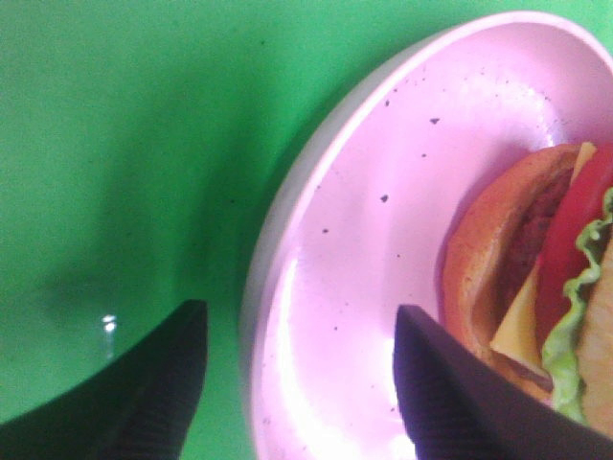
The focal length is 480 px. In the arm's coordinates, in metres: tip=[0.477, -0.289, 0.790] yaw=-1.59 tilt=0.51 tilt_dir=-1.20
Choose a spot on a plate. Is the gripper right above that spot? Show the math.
Plate: at (383, 240)
Spot straight below the gripper: (265, 303)
Offset right in the picture: about 0.044 m
Offset up in the picture: about 0.015 m
Picture right, in the arm's axes = (cos(yaw), sin(yaw)) = (cos(-1.59), sin(-1.59)) = (-0.019, -1.000)
Picture up, in the arm's axes = (-sin(yaw), cos(yaw)) = (1.000, -0.019)
Move = offset right * picture right + offset up * picture up = 0.044 * (-0.019, -1.000) + 0.015 * (1.000, -0.019) = (0.014, -0.044) m
Target = tip + move = (0.477, -0.289) + (0.014, -0.044) = (0.491, -0.333) m
Length of the move = sqrt(0.014^2 + (-0.044)^2) = 0.046 m
Lined up (within 0.02 m)? 0.046 >= 0.02, so no
